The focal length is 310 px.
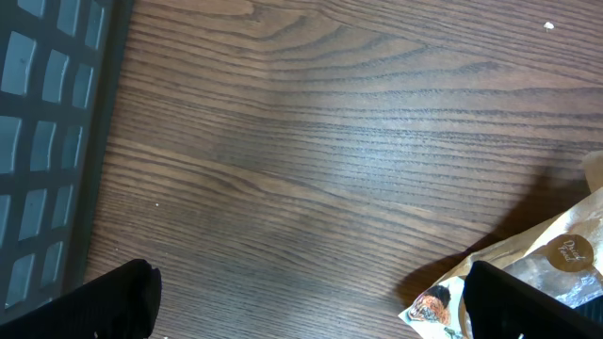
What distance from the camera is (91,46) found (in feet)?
0.589

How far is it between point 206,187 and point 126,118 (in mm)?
82

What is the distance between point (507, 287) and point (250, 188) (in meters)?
0.183

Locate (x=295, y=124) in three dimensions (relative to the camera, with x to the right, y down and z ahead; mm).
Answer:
(-6, -34, 231)

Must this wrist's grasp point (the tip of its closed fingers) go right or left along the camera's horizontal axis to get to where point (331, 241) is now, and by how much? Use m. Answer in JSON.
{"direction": "right", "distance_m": 0.022}

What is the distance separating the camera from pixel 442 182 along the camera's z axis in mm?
230

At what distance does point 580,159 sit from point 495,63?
97 mm

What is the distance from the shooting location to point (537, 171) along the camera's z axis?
0.229 m

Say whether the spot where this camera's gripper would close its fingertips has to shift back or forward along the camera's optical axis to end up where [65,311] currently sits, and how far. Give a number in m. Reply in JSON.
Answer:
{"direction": "back", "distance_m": 0.033}

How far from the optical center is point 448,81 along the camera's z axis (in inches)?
8.98

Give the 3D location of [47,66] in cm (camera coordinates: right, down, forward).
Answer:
(-12.7, -5.2, 15.0)

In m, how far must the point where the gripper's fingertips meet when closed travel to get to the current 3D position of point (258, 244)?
0.145

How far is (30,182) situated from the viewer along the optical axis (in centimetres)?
15.4

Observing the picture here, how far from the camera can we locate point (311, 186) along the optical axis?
0.232 metres

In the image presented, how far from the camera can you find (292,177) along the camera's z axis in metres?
0.232

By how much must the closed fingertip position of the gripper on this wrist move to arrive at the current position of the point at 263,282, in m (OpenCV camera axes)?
(-0.030, 0.053, 0.140)

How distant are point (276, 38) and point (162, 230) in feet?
0.560

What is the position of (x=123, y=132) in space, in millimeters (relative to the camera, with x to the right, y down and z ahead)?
(-138, -29, 234)

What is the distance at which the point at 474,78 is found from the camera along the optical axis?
228 mm

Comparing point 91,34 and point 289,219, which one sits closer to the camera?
point 91,34

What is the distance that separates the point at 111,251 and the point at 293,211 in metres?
0.146

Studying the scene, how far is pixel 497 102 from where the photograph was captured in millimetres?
228

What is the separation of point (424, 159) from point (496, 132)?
5.8 centimetres

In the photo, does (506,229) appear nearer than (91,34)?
No

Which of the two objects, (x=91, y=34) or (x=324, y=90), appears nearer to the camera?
(x=91, y=34)
